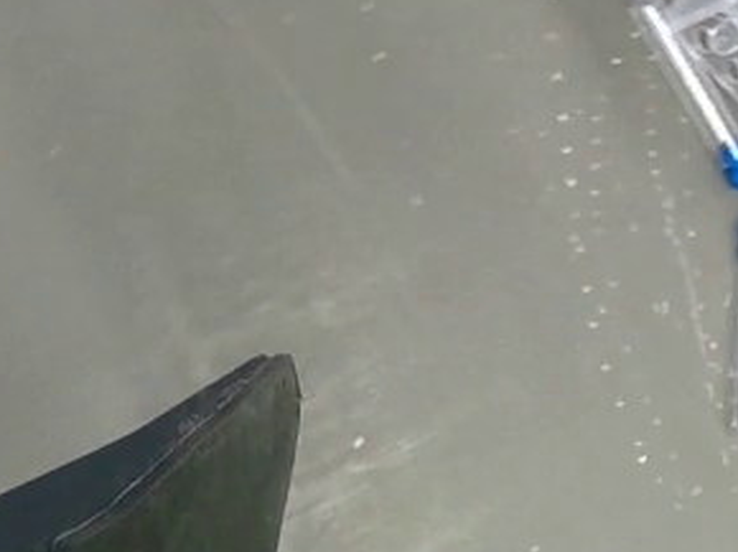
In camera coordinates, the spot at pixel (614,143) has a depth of 36 cm.
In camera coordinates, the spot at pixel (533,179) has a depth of 34 cm.
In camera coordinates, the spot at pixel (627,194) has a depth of 36 cm.
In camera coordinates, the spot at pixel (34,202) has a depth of 27 cm.
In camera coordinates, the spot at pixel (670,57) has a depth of 38 cm.
